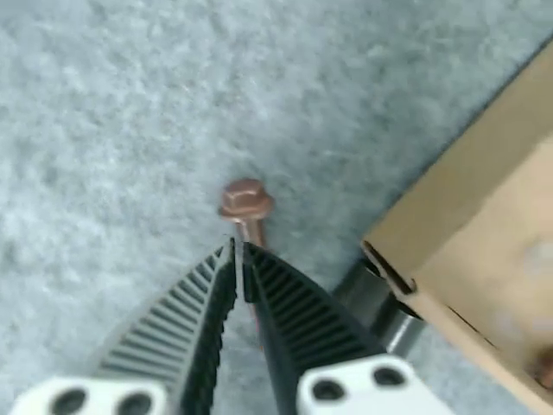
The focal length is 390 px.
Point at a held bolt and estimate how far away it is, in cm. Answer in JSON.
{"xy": [245, 201], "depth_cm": 13.9}
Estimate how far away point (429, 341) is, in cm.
16.9
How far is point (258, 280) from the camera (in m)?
0.11
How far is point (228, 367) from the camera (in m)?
0.17
